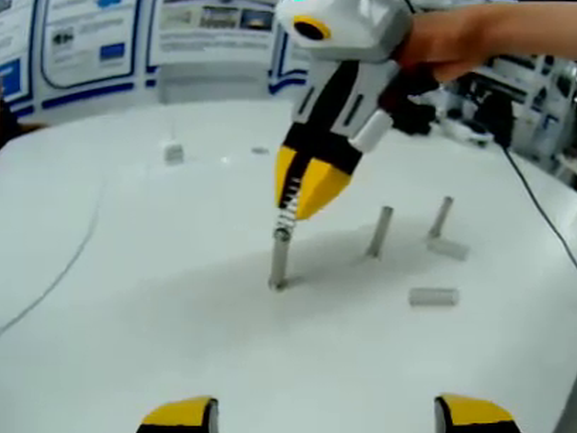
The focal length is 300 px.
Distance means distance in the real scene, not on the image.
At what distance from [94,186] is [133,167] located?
0.080 m

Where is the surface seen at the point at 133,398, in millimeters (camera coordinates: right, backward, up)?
(-109, -154, -115)

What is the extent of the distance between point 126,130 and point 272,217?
1.727 ft

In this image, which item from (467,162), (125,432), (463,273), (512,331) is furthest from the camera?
(467,162)

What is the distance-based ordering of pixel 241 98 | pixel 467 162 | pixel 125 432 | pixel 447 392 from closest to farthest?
pixel 125 432, pixel 447 392, pixel 467 162, pixel 241 98

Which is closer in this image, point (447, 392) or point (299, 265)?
point (447, 392)

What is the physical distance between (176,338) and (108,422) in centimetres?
8.5

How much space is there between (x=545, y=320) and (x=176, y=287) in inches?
16.16

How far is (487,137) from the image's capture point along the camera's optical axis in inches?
42.76

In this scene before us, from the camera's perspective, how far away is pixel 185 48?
5.839ft

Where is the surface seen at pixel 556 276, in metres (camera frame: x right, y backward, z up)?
(0.423, -0.328, -0.079)

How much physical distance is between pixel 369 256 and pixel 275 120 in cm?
59.0

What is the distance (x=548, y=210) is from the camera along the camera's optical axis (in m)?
0.610

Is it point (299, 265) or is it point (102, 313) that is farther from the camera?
point (299, 265)

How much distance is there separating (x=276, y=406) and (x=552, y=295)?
39.8cm

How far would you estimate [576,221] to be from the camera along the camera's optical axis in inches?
24.03

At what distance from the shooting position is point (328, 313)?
0.241m

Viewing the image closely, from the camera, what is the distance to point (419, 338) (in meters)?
0.222

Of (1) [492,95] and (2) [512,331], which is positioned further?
(1) [492,95]

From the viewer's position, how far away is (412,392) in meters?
0.177

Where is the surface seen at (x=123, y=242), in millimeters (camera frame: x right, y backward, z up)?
(-180, -291, -22)

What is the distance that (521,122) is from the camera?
1.833m

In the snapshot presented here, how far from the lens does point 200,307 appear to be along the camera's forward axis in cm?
23.1
